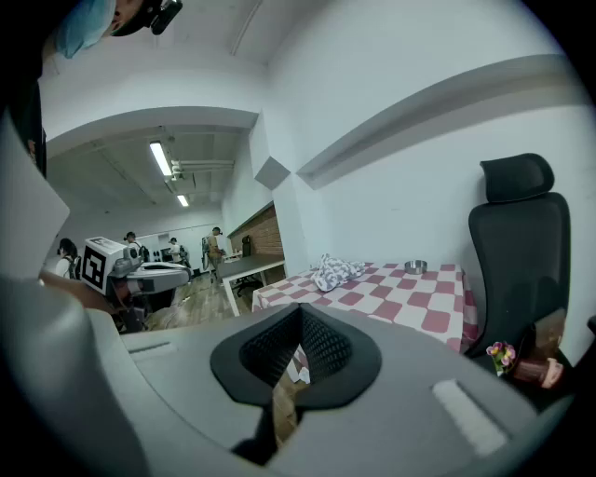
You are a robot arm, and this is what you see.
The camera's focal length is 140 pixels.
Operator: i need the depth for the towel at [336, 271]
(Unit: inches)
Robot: About 24.4 inches
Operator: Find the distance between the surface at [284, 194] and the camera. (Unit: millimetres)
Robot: About 1175 millimetres
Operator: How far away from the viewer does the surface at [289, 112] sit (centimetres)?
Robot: About 93.7 centimetres
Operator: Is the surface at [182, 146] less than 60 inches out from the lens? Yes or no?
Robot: No
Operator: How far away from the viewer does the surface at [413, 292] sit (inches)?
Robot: About 14.3 inches
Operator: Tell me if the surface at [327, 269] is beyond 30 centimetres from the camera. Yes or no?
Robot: Yes
